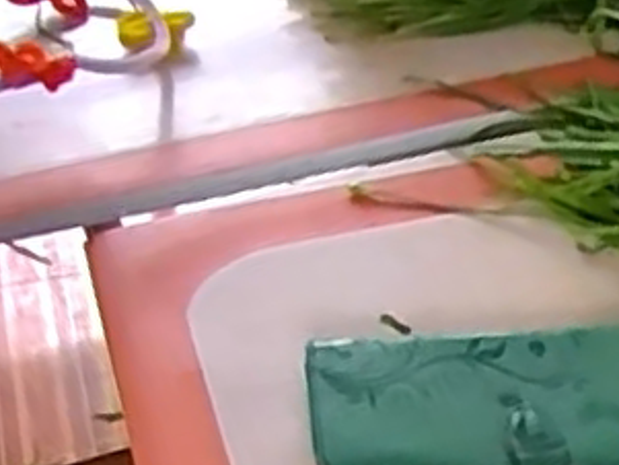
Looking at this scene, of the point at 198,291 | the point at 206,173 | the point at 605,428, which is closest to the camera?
the point at 605,428

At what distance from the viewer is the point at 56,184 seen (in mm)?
604

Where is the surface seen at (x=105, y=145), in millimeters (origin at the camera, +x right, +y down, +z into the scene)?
(-103, -44, 647)

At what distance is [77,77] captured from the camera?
2.037ft

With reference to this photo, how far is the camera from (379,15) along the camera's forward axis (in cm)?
71.3

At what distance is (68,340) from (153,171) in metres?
0.956

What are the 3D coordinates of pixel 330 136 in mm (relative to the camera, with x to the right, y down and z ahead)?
(10, -48, 649)

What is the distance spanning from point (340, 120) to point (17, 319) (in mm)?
996

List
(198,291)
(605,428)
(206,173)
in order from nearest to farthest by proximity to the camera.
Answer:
(605,428)
(198,291)
(206,173)

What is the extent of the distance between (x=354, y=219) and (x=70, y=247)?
3.455ft

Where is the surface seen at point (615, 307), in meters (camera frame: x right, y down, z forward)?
(0.132, 0.032, 0.547)

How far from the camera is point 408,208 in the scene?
0.600 m

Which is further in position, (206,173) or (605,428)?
(206,173)

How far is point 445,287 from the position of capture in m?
0.562

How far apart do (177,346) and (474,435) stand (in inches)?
5.19

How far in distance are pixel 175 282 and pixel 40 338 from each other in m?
1.050

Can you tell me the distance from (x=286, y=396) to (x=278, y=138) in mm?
173

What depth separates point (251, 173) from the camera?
630 mm

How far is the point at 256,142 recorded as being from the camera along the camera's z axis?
0.642 metres

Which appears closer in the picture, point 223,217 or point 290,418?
point 290,418

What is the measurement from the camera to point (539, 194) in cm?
59.8

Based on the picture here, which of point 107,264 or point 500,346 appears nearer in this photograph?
point 500,346

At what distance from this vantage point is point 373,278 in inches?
22.08
